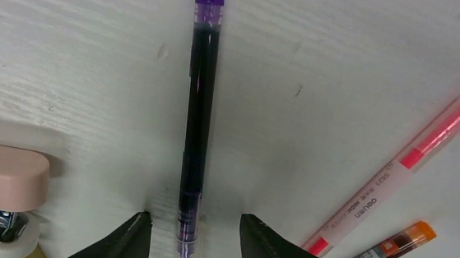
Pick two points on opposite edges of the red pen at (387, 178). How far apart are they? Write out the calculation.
Actual size: about 1.1 cm
Endpoints: (379, 170), (396, 188)
Apparent size = sqrt((396 - 379)^2 + (188 - 170)^2) = 25 px
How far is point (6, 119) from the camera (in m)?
0.123
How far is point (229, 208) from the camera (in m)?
0.150
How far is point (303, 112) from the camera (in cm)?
12.9
